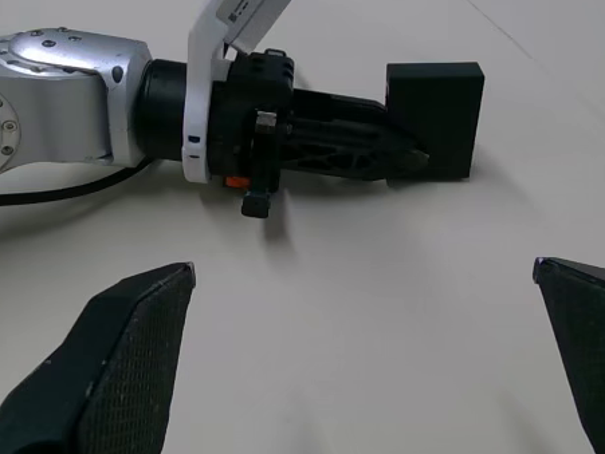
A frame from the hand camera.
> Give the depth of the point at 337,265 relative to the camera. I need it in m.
0.235 m
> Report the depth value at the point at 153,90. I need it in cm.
24.8 cm
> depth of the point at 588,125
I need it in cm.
30.2 cm
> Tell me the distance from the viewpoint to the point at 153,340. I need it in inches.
3.2 in
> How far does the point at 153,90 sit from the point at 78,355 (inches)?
8.0 in
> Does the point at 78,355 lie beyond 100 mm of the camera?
No
